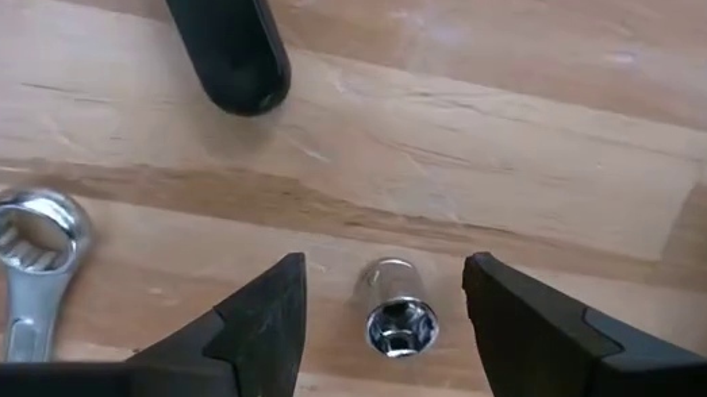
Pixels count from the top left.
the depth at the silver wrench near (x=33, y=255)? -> 10.8 cm.
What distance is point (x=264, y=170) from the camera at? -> 10.7 cm.
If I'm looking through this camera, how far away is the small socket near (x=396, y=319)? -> 10.6 cm.
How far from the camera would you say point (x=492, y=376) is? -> 9.1 cm.
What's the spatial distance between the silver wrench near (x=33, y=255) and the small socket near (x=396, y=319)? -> 9.2 cm.
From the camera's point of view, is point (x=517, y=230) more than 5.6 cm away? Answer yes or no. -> Yes.
